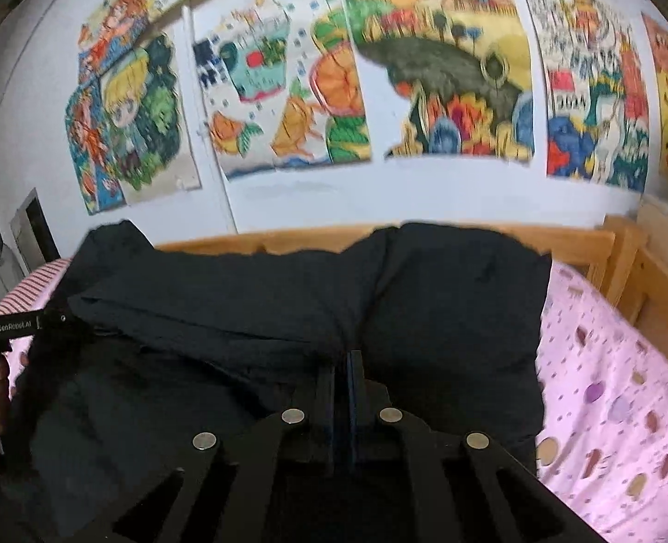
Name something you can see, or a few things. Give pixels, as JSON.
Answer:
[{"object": "pink patterned sheet", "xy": [619, 390]}]

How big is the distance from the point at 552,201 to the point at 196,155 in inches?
23.80

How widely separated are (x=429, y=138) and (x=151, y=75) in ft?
1.702

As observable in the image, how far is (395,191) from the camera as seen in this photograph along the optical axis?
1.341 feet

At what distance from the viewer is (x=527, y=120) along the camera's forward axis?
297 millimetres

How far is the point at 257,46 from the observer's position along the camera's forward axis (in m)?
0.324

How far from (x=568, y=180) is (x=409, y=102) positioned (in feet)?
0.907

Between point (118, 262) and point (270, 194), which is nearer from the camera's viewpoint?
point (118, 262)

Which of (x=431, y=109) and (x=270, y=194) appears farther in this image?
(x=270, y=194)

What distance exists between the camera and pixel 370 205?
428 mm

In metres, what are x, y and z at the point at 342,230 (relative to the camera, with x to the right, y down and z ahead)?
(0.012, -0.058, 0.400)

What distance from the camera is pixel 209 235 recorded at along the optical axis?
528 millimetres

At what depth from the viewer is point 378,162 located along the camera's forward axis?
392 mm

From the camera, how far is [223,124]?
15.82 inches

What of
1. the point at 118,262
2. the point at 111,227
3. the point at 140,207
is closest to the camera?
the point at 118,262

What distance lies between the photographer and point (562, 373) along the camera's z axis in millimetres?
141

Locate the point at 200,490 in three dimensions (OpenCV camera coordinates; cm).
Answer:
(-2.9, 4.6, 4.2)

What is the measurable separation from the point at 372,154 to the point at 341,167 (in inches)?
2.02
